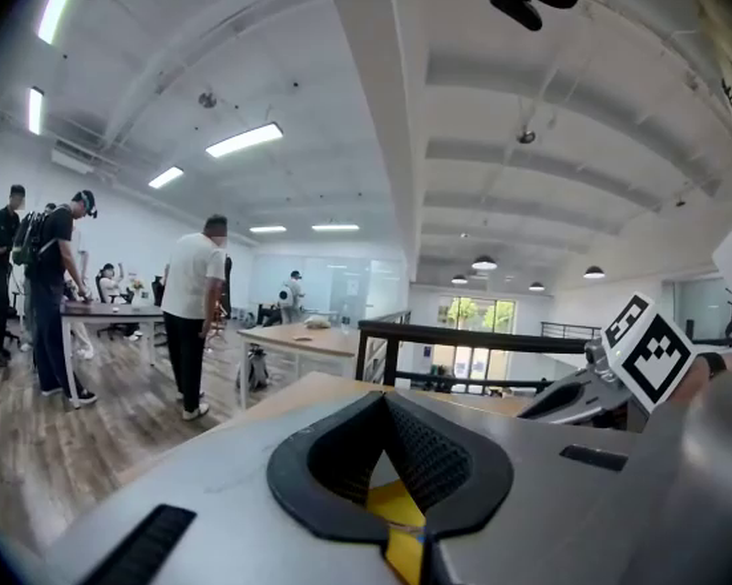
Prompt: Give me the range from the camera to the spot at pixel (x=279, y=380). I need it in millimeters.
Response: 2416

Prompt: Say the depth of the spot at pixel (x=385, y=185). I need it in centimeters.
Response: 407.2

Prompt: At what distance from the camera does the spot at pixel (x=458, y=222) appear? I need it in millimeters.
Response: 4939

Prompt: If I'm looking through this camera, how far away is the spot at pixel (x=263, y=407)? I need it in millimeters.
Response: 527

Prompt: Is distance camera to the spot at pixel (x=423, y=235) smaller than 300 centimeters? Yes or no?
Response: no

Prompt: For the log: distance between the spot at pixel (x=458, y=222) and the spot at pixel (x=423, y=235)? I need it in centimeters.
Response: 110.3

